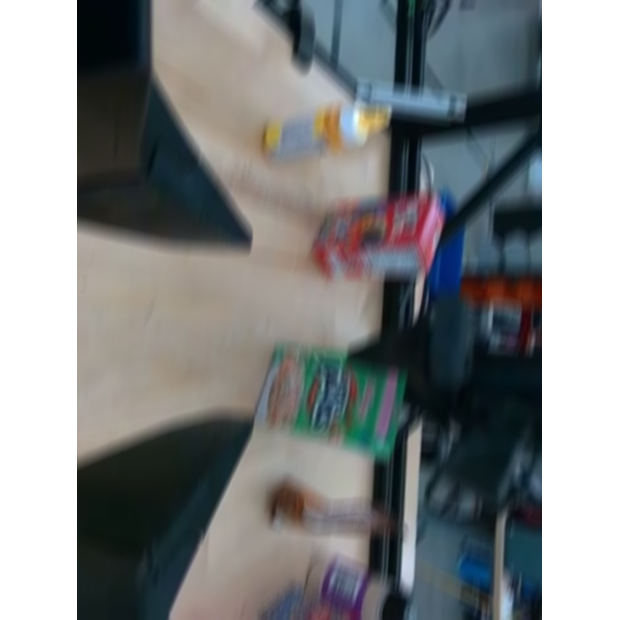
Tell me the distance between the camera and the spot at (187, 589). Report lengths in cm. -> Along the camera's viewing axis, the spot at (187, 589) is 33.5cm out.
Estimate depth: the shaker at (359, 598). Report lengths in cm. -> The distance between the lens and the shaker at (359, 598) is 43.8cm.
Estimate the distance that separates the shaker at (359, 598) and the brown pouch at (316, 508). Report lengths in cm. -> The real-world distance between the shaker at (359, 598) and the brown pouch at (316, 508) is approximately 13.9cm.
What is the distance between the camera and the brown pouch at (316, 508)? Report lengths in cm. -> The distance between the lens and the brown pouch at (316, 508) is 38.0cm.
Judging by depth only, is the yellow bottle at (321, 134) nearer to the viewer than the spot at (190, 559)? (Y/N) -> N
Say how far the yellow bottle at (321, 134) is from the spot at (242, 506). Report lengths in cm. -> The vector from the yellow bottle at (321, 134) to the spot at (242, 506) has a length of 33.7cm.
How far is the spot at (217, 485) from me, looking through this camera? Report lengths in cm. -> The distance from the camera to the spot at (217, 485) comes out to 8.4cm.
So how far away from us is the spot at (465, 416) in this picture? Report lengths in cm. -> From the lens, the spot at (465, 416) is about 33.2cm away.
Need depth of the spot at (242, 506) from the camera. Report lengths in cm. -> From where the picture was taken, the spot at (242, 506) is about 38.5cm away.
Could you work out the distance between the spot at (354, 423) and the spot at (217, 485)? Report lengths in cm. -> distance from the spot at (354, 423) to the spot at (217, 485) is roughly 26.3cm
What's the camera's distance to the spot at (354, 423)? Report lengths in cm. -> Looking through the camera, the spot at (354, 423) is about 33.6cm away.
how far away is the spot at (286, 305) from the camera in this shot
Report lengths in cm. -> The spot at (286, 305) appears at a camera distance of 42.6cm.
